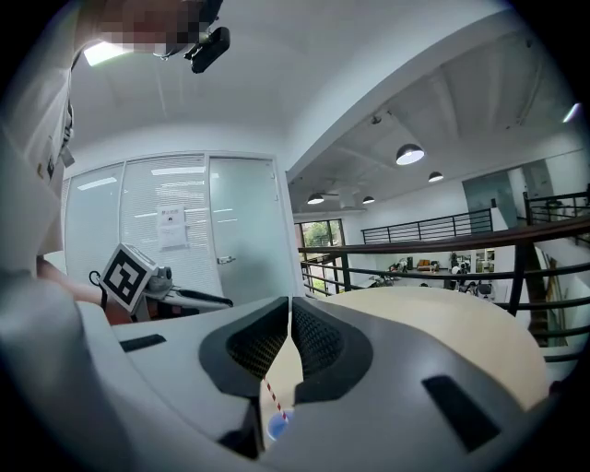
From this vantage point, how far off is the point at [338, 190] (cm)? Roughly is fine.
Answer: 470 centimeters
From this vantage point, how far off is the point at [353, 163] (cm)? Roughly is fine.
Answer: 465 centimeters
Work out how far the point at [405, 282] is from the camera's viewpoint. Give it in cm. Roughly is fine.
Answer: 589 centimeters
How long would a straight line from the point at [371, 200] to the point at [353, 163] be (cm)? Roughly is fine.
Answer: 192 centimeters
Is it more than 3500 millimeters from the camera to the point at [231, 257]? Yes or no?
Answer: no
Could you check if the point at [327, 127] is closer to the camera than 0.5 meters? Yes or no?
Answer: no
